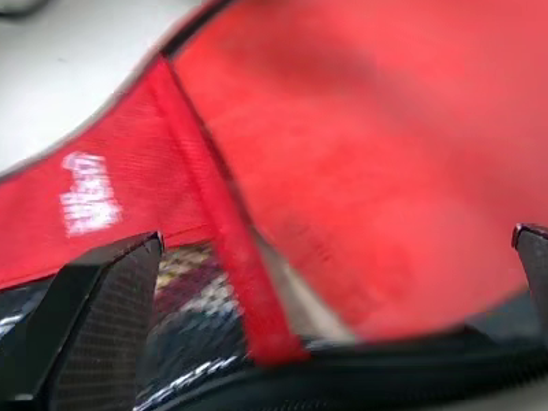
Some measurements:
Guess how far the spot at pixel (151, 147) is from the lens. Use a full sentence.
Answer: The spot at pixel (151, 147) appears at a camera distance of 7.6 inches.
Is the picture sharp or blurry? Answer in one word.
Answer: Blurry
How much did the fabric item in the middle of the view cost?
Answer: I can't tell its price from the photo.
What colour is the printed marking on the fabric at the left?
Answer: The printed marking is white.
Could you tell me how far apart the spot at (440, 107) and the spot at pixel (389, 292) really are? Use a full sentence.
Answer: The distance from the spot at (440, 107) to the spot at pixel (389, 292) is 2.5 inches.
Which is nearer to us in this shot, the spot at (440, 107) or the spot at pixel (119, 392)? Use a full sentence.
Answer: From the camera's viewpoint, the closer of the spot at (440, 107) and the spot at pixel (119, 392) is the spot at pixel (119, 392).
